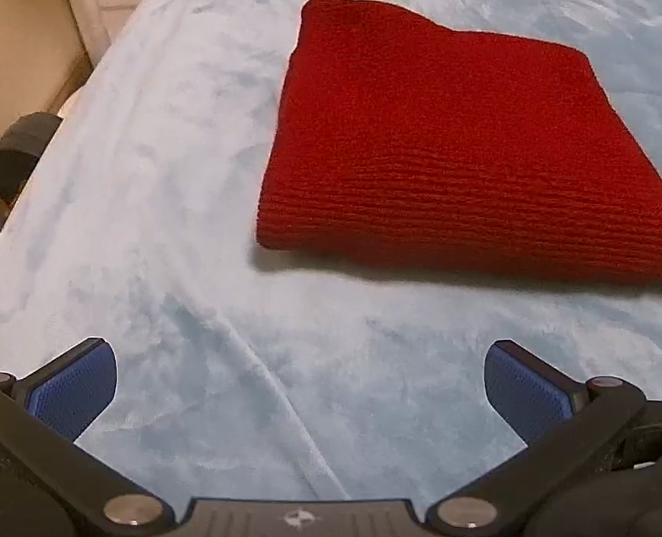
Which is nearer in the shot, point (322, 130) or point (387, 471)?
point (387, 471)

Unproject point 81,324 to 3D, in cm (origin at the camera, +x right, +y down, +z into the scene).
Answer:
(-17.4, 4.2, 37.4)

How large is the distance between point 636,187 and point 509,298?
0.400 ft

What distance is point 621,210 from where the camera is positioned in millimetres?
354

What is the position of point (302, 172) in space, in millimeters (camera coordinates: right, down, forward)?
(-19, -62, 369)

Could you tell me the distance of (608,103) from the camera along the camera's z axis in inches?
16.55

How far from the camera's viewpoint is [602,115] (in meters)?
0.410

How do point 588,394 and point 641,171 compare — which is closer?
point 588,394

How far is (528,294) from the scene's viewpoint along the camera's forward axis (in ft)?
1.299

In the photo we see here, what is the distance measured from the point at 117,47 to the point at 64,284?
326 millimetres

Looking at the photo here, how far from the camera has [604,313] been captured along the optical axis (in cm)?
38.7

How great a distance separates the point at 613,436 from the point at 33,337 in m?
0.383

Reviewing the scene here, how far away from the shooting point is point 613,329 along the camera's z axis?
0.380m

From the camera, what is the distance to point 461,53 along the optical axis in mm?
442

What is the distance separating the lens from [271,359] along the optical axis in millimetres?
362

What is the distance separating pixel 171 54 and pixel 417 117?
1.019 ft

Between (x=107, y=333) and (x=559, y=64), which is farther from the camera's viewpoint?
(x=559, y=64)
